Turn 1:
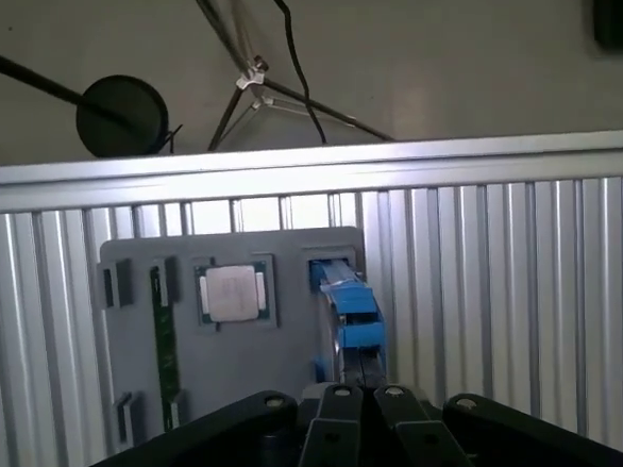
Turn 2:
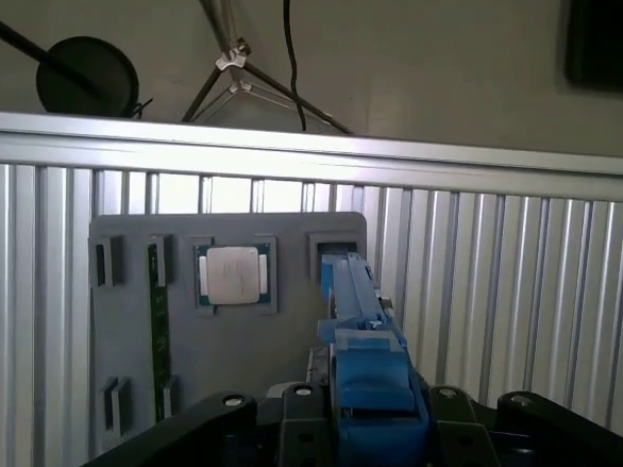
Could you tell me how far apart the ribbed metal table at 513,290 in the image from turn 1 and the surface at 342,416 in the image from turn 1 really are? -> Approximately 29.3 cm
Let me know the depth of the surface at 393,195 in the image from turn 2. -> Approximately 33.3 cm
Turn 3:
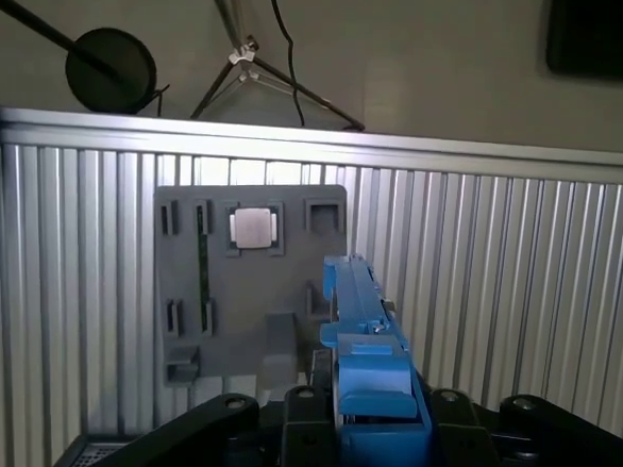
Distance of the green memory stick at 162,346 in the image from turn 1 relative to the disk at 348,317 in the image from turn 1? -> Approximately 19.9 cm
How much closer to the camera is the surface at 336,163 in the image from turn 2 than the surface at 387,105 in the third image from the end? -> 81.0 cm
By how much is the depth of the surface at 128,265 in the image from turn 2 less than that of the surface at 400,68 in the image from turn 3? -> 94.9 cm
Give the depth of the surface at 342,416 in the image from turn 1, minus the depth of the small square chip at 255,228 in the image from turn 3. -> -35.4 cm
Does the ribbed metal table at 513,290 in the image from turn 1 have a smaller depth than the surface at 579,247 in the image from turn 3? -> Yes
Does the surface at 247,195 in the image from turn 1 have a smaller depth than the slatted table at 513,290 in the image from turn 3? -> Yes
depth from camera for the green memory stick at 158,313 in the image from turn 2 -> Approximately 30.4 cm
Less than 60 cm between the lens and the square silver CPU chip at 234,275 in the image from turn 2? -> Yes
